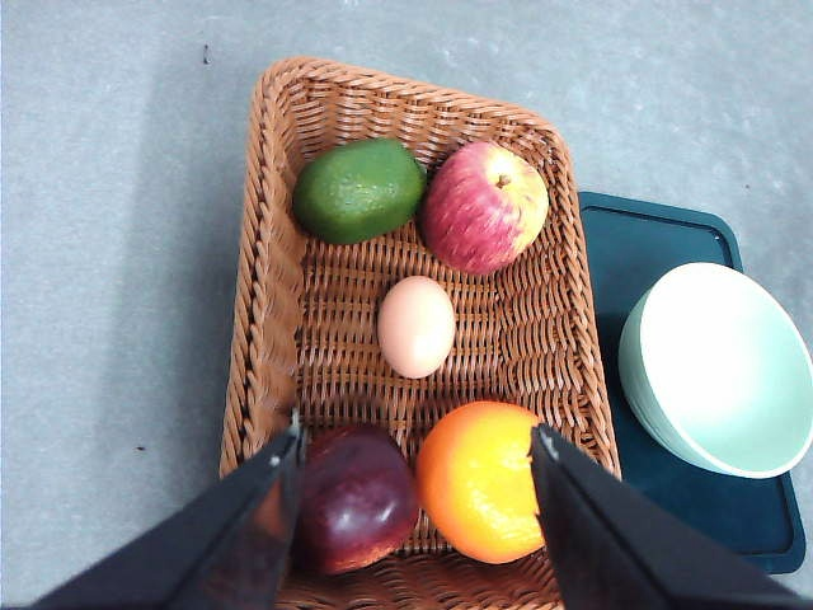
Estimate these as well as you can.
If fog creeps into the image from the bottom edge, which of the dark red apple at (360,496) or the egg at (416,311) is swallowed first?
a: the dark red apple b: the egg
a: the dark red apple

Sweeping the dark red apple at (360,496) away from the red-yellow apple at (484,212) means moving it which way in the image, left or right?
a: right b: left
b: left

